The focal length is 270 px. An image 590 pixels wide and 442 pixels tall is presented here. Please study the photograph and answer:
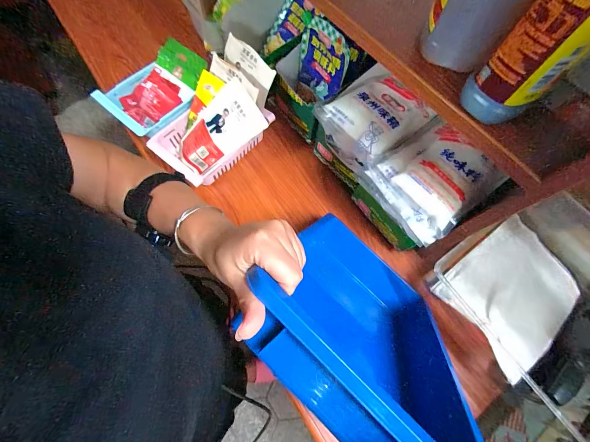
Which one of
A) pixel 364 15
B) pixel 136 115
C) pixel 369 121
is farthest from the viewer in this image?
pixel 136 115

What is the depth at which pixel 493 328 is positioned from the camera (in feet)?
1.361

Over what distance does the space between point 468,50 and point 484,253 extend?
34.4 centimetres

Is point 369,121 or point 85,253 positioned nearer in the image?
point 369,121

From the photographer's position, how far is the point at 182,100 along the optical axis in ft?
2.004

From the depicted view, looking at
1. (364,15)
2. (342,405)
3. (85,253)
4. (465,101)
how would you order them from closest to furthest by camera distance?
(342,405) → (465,101) → (364,15) → (85,253)

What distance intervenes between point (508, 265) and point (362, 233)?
0.880 ft

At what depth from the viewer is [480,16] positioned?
0.305m

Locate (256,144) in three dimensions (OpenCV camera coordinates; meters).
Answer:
(-0.090, -0.180, 0.633)

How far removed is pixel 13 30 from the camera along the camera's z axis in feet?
3.365

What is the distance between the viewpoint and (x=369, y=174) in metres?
0.466

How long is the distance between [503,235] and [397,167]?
10.84 inches

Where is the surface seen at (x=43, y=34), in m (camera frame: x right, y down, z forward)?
(-0.984, -0.735, 1.059)

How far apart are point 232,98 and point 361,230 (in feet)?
1.257

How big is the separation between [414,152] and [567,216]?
12.30 inches

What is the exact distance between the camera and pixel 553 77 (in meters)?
0.264

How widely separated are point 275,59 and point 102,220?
82.4 centimetres

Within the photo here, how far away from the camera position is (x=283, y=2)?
26.66 inches

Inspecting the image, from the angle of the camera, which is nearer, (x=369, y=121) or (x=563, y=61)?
(x=563, y=61)

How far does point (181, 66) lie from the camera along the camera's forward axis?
0.630 metres

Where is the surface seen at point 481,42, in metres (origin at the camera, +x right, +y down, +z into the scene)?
(0.223, -0.214, 0.322)

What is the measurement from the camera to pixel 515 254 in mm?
507

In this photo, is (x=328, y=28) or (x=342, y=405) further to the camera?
(x=328, y=28)
